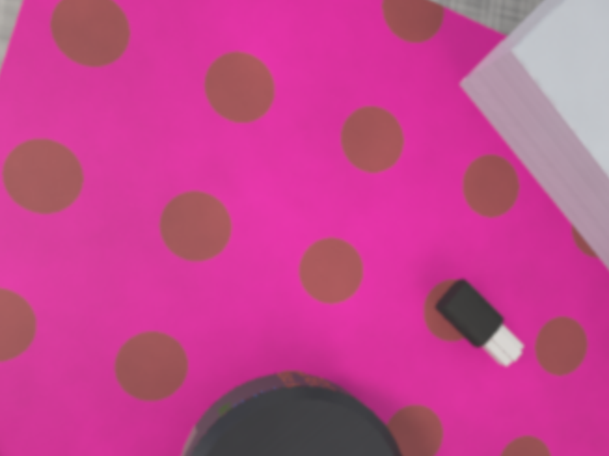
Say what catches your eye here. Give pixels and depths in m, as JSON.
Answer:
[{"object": "plug", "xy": [477, 321], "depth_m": 0.248}]

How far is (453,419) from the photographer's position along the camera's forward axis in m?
0.256

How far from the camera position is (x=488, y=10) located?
27.0cm

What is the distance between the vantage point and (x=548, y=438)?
0.265 meters

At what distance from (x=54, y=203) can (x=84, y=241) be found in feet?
0.055

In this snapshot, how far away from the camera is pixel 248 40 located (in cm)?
24.8

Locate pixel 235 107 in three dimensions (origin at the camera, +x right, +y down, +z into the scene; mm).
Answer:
(-26, -46, 246)

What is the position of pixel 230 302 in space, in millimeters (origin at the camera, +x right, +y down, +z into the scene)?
(-29, 30, 241)

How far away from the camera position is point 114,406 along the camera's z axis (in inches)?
9.06

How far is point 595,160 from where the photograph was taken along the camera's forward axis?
228mm

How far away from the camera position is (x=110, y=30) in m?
0.238

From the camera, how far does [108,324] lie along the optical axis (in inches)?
9.12
